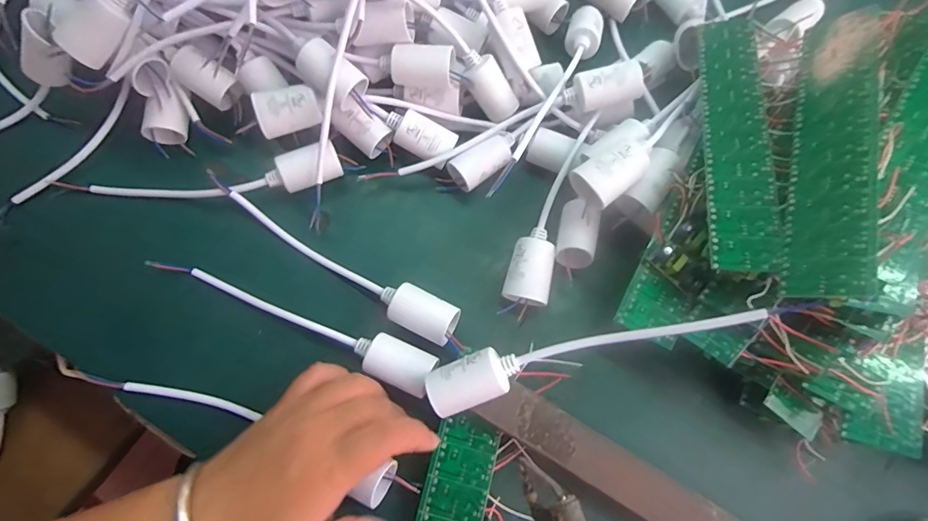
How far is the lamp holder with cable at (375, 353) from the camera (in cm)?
31.9
